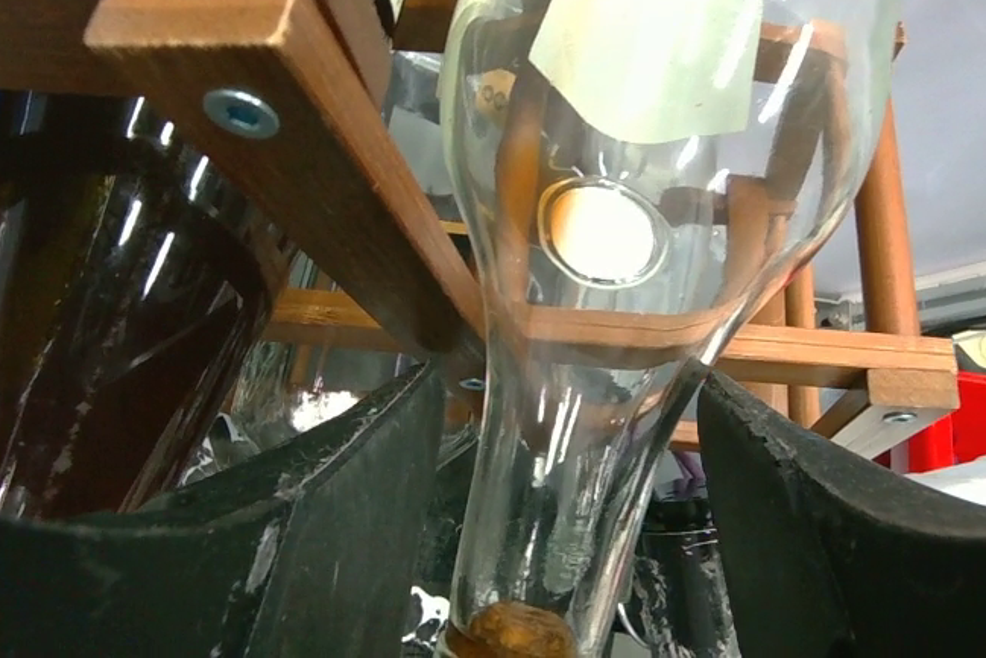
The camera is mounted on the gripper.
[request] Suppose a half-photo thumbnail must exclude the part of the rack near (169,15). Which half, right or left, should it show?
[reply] right
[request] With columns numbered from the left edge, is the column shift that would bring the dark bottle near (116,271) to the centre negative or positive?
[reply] positive
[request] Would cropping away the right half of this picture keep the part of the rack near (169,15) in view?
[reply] yes
